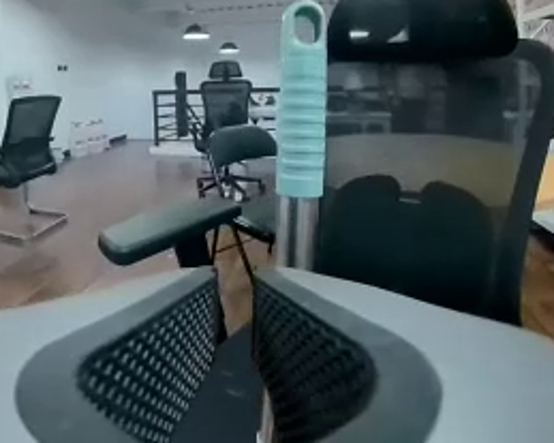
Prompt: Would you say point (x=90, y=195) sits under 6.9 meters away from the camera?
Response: Yes

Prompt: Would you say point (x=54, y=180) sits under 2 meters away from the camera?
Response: No

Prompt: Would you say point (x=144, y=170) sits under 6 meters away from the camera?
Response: Yes

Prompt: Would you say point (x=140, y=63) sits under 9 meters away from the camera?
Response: Yes

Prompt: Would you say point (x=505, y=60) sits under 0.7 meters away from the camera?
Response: Yes

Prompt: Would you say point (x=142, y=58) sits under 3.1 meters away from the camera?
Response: No

